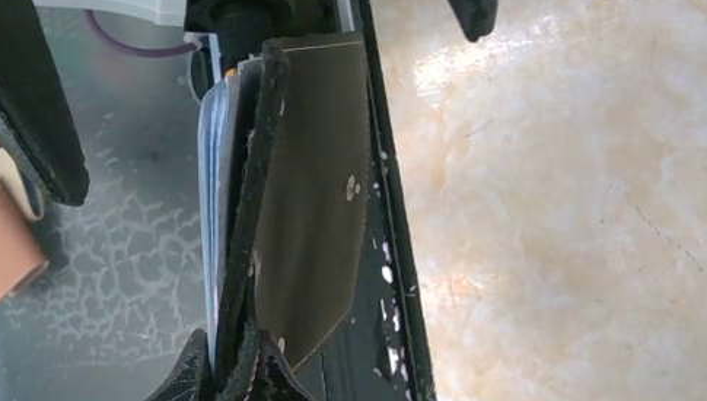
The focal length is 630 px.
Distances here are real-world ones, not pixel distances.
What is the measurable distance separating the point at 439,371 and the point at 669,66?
0.755 feet

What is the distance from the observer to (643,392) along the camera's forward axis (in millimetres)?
384

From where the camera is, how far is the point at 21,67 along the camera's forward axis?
0.125 metres

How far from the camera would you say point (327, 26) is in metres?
0.492

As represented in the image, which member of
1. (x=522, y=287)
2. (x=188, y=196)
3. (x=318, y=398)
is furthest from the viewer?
(x=188, y=196)

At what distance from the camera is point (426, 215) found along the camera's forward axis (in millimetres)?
450

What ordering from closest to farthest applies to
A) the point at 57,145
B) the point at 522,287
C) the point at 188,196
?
1. the point at 57,145
2. the point at 522,287
3. the point at 188,196

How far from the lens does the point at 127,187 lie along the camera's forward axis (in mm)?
553

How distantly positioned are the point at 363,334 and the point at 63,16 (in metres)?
0.443

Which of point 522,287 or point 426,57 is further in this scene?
point 426,57

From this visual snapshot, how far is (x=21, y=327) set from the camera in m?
0.590

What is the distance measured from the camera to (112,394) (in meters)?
0.533

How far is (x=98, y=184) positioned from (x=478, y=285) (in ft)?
1.169

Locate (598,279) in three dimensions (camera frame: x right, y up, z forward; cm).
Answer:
(14.5, -4.8, 40.3)

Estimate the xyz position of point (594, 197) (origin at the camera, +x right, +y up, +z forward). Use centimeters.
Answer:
(14.4, 0.1, 41.1)

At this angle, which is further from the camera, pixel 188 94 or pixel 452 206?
pixel 188 94

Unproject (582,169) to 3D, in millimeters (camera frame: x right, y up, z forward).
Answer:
(138, 18, 416)

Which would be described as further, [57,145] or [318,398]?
[318,398]

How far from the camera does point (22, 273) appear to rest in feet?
1.816

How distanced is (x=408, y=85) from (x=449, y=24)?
0.049 m

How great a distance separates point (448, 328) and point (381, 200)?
102 millimetres

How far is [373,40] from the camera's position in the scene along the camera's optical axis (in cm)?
48.5

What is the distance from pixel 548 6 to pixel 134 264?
1.240ft
